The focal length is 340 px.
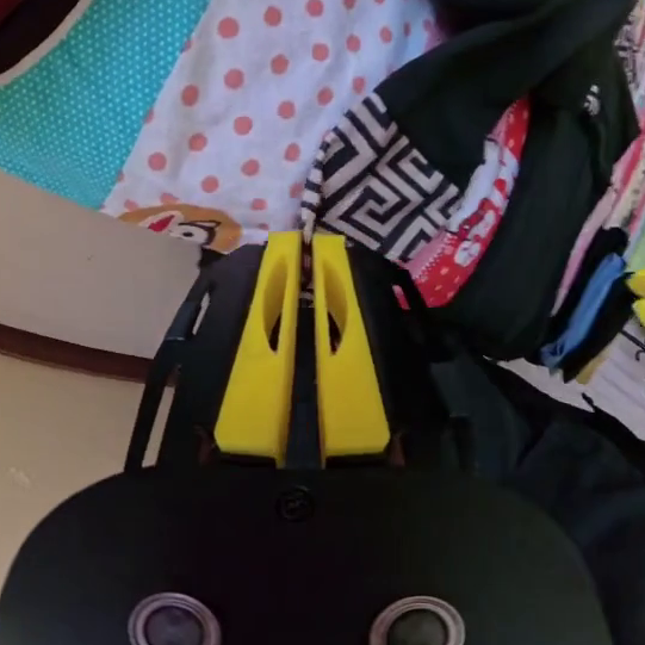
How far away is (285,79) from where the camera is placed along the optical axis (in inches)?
4.97

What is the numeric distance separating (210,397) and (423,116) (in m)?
0.19

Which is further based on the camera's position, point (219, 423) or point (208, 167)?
point (208, 167)

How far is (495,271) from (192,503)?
1.152 feet

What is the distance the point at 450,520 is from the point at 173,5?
0.18 meters

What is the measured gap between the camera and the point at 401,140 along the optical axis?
0.569 feet

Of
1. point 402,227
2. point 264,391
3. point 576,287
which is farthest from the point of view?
point 576,287

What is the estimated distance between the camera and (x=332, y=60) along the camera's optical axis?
12.9 cm

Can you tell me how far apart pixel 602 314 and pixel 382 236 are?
80.8cm

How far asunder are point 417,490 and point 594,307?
0.88 meters

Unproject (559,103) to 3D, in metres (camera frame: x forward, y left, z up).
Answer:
(0.214, -0.221, 0.183)

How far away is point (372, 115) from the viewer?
0.505ft

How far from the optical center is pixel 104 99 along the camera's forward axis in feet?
0.32

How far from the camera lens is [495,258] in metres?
0.32

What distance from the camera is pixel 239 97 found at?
0.403ft

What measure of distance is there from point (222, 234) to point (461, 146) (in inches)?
6.50

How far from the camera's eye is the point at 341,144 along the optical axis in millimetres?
158

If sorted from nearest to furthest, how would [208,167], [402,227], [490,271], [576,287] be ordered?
[208,167] < [402,227] < [490,271] < [576,287]

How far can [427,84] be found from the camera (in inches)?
5.89

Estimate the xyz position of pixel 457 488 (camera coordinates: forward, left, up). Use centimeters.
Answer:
(5.7, -2.4, -3.1)

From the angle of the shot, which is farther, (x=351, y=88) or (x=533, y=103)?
(x=533, y=103)

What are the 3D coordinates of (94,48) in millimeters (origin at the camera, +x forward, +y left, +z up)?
(79, 88, 98)

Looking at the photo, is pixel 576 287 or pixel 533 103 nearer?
pixel 533 103
